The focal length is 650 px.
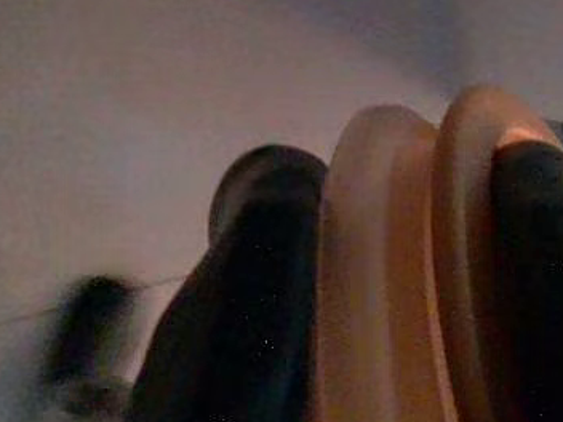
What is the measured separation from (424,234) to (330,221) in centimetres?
1.2

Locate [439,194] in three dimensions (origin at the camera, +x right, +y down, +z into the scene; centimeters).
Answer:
(2.0, -0.2, 8.0)

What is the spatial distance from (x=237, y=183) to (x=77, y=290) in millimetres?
567

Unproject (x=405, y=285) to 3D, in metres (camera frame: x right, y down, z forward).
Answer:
(0.014, 0.008, 0.074)

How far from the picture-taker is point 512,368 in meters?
0.064

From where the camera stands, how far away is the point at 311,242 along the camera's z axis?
0.077 meters

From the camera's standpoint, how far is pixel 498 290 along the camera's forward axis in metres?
0.071

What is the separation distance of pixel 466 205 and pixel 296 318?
0.086 ft

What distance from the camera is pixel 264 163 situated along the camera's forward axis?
0.097 metres

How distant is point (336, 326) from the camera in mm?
73

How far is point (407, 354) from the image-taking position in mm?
69

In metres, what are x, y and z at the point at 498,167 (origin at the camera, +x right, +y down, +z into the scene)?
(0.029, -0.006, 0.085)

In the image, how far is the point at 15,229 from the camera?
0.606 m

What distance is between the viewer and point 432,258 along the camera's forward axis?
7.5cm

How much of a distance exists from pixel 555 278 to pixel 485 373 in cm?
1.2

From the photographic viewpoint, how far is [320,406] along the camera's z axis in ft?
0.229

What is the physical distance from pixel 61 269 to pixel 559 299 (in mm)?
603
